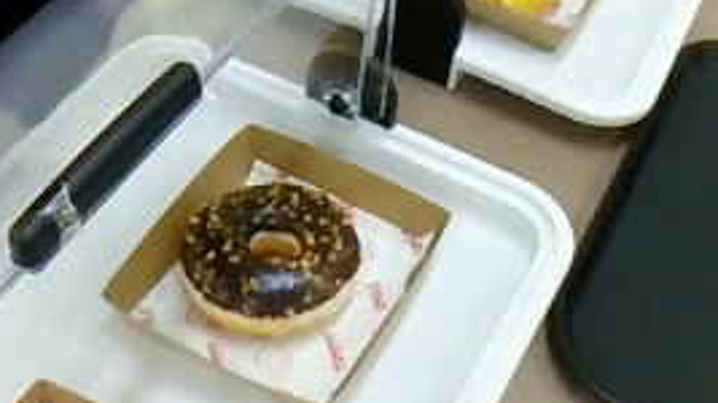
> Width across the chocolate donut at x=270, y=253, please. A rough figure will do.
~0.09 metres.
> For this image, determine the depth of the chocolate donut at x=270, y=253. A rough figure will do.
~0.50 metres.
